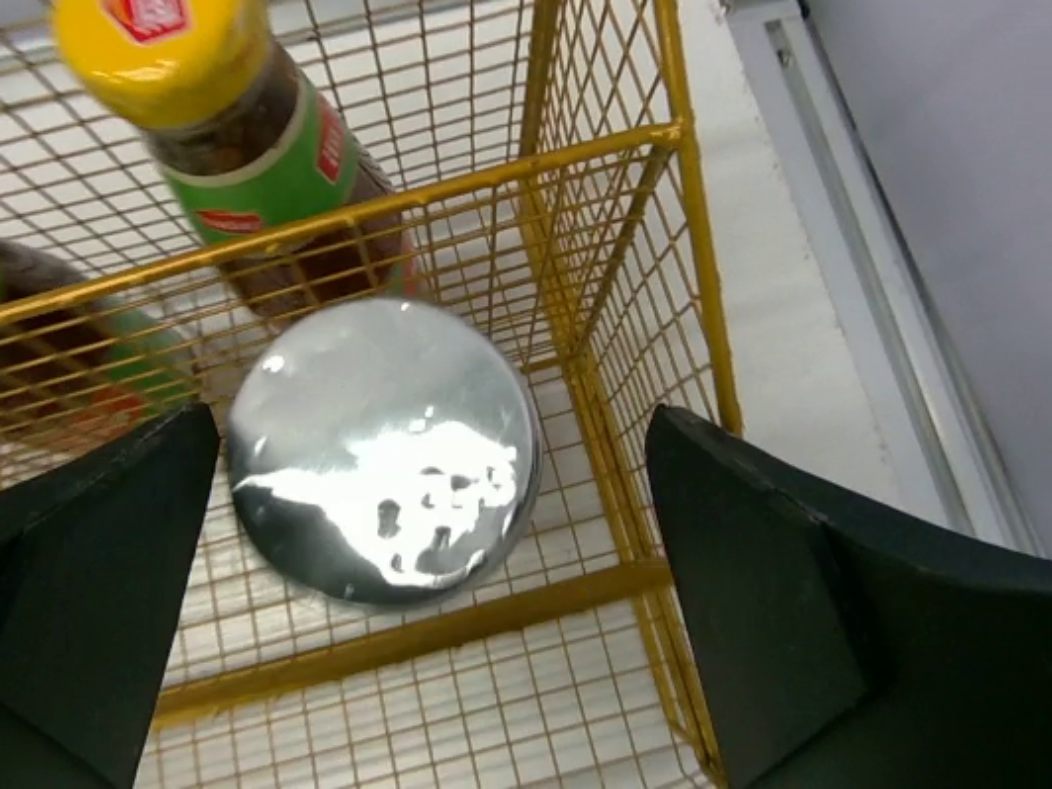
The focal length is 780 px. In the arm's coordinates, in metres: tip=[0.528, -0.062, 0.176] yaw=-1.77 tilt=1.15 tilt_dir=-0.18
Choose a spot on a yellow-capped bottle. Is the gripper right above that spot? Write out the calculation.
Yellow-capped bottle: at (196, 78)
Spot straight below the gripper: (426, 420)
Offset right in the picture ≈ -0.030 m
Offset up in the picture ≈ 0.044 m
Picture right, in the arm's axes = (cos(yaw), sin(yaw)) = (cos(-1.77), sin(-1.77)) = (-0.198, -0.980)
Picture up, in the arm's axes = (-sin(yaw), cos(yaw)) = (0.980, -0.198)
Move = offset right × picture right + offset up × picture up = -0.030 × (-0.198, -0.980) + 0.044 × (0.980, -0.198) = (0.049, 0.021) m
Goal = tip + move = (0.528, -0.062) + (0.049, 0.021) = (0.577, -0.041) m
Length of the move = √(0.049² + 0.021²) = 0.053 m
Lined up (within 0.02 m)? 0.053 ≥ 0.02, so no
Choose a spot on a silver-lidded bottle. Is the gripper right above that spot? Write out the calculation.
Silver-lidded bottle: at (386, 447)
Spot straight below the gripper: (426, 420)
Offset right in the picture ≈ -0.006 m
Offset up in the picture ≈ -0.006 m
Picture right, in the arm's axes = (cos(yaw), sin(yaw)) = (cos(-1.77), sin(-1.77)) = (-0.198, -0.980)
Picture up, in the arm's axes = (-sin(yaw), cos(yaw)) = (0.980, -0.198)
Move = offset right × picture right + offset up × picture up = -0.006 × (-0.198, -0.980) + (-0.006) × (0.980, -0.198) = (-0.005, 0.007) m
Goal = tip + move = (0.528, -0.062) + (-0.005, 0.007) = (0.523, -0.055) m
Length of the move = √((-0.005)² + 0.007²) = 0.009 m
Lined up (within 0.02 m)? 0.009 < 0.02, so yes
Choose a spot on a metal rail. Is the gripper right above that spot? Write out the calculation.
Metal rail: at (869, 277)
Spot straight below the gripper: (426, 420)
Offset right in the picture ≈ 0.187 m
Offset up in the picture ≈ 0.091 m
Picture right, in the arm's axes = (cos(yaw), sin(yaw)) = (cos(-1.77), sin(-1.77)) = (-0.198, -0.980)
Picture up, in the arm's axes = (-sin(yaw), cos(yaw)) = (0.980, -0.198)
Move = offset right × picture right + offset up × picture up = 0.187 × (-0.198, -0.980) + 0.091 × (0.980, -0.198) = (0.052, -0.201) m
Goal = tip + move = (0.528, -0.062) + (0.052, -0.201) = (0.580, -0.263) m
Length of the move = √(0.052² + (-0.201)²) = 0.208 m
Lined up (within 0.02 m)? 0.208 ≥ 0.02, so no
